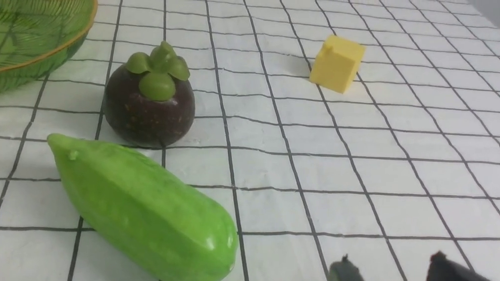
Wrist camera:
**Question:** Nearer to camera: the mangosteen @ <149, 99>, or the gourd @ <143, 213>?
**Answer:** gourd

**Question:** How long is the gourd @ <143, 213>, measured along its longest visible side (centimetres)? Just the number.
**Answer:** 12

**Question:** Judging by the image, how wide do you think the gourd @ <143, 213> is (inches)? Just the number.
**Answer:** 2

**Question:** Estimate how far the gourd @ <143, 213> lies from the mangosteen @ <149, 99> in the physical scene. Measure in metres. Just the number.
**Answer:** 0.11

